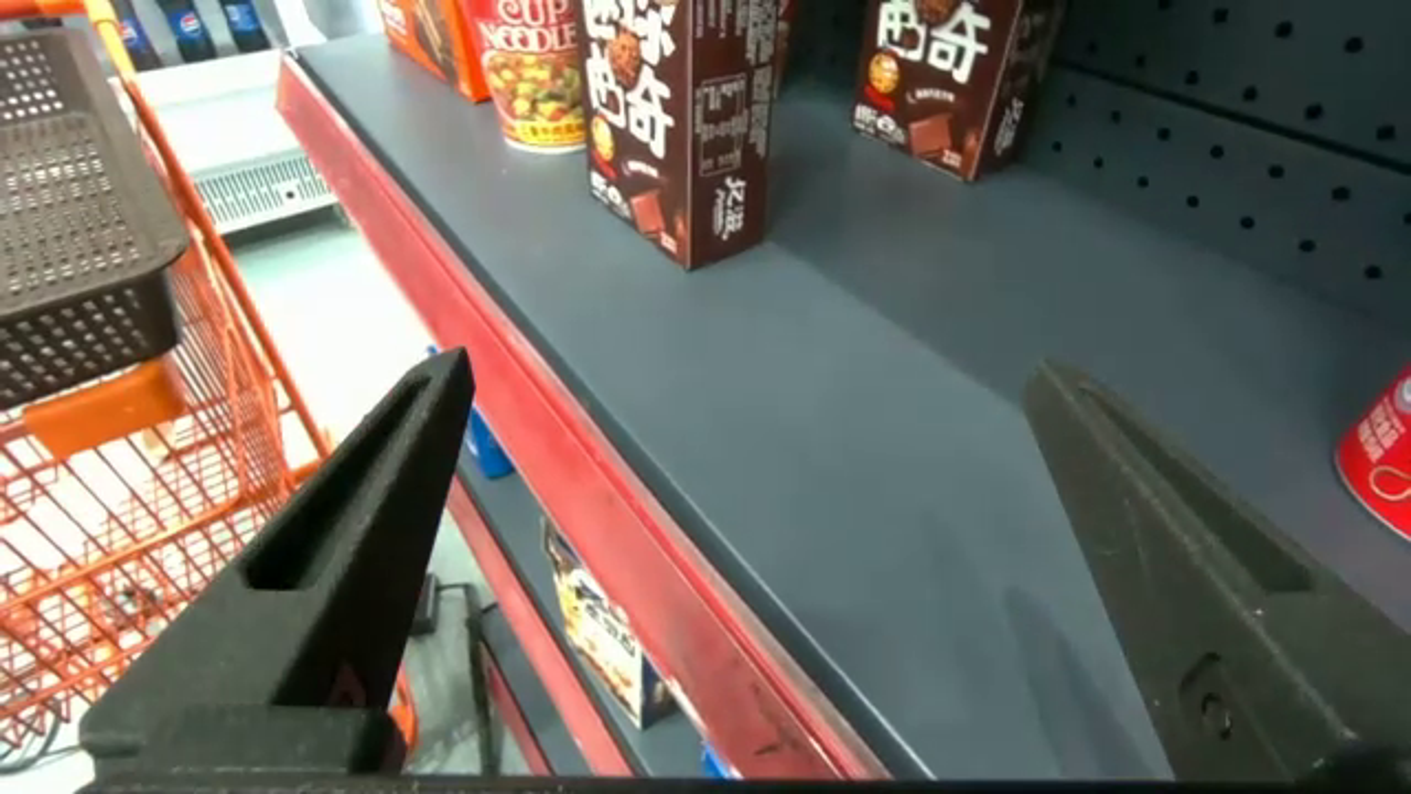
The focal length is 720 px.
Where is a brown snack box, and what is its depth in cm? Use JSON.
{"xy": [953, 51], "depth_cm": 38.0}
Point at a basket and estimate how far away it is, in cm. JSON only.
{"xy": [91, 221], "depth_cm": 52.3}
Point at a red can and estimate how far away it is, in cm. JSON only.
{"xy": [1374, 451], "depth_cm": 22.4}
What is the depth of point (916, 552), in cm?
21.9
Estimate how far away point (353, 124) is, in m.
0.459
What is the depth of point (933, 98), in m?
0.398
